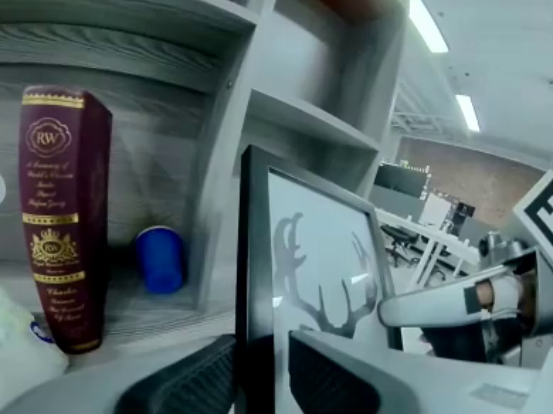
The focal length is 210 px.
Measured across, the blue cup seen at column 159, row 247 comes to 2.3 in.
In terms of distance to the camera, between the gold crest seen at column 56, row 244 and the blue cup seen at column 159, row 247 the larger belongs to the blue cup.
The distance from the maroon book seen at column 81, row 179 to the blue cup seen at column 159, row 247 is 6.5 in.
